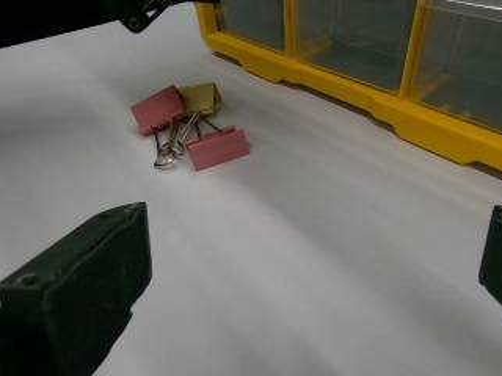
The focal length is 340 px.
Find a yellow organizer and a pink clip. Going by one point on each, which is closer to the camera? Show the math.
Yellow organizer: pixel (482, 74), depth ~ 20.7 cm
Pink clip: pixel (159, 108), depth ~ 27.8 cm
Compare the depths: 20.7 < 27.8
Closer: yellow organizer
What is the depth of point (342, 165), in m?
0.24
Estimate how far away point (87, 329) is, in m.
0.07
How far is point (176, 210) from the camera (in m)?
0.22
